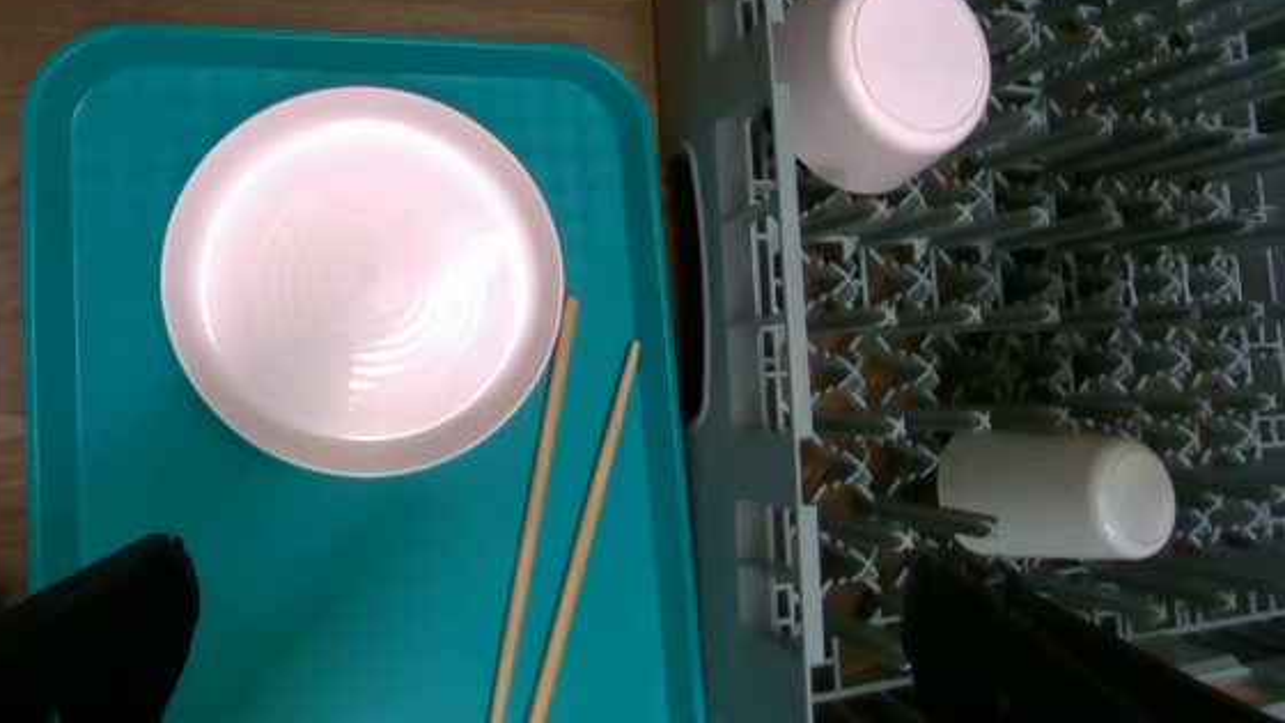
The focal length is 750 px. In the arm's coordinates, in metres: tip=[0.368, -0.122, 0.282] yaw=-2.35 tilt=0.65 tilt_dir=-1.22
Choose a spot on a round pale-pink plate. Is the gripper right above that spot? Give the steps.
Round pale-pink plate: at (363, 285)
Going straight down, the gripper lands at: (373, 450)
Offset right in the picture ~ -0.007 m
Offset up in the picture ~ 0.081 m
Picture right, in the arm's axes = (cos(yaw), sin(yaw)) = (cos(-2.35), sin(-2.35)) = (-0.703, -0.711)
Picture up, in the arm's axes = (-sin(yaw), cos(yaw)) = (0.711, -0.703)
Move = offset right * picture right + offset up * picture up = -0.007 * (-0.703, -0.711) + 0.081 * (0.711, -0.703) = (0.063, -0.052) m
New position = tip + move = (0.368, -0.122) + (0.063, -0.052) = (0.431, -0.174) m
Length of the move = sqrt(0.063**2 + (-0.052)**2) = 0.082 m
Lined up (within 0.02 m)? 0.082 >= 0.02, so no
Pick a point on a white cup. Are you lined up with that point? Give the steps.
White cup: at (879, 37)
Going straight down, the gripper lands at: (373, 450)
Offset right in the picture ~ 0.227 m
Offset up in the picture ~ 0.202 m
Picture right, in the arm's axes = (cos(yaw), sin(yaw)) = (cos(-2.35), sin(-2.35)) = (-0.703, -0.711)
Picture up, in the arm's axes = (-sin(yaw), cos(yaw)) = (0.711, -0.703)
Move = offset right * picture right + offset up * picture up = 0.227 * (-0.703, -0.711) + 0.202 * (0.711, -0.703) = (-0.016, -0.303) m
New position = tip + move = (0.368, -0.122) + (-0.016, -0.303) = (0.352, -0.425) m
Length of the move = sqrt((-0.016)**2 + (-0.303)**2) = 0.303 m
Lined up (within 0.02 m)? 0.303 >= 0.02, so no
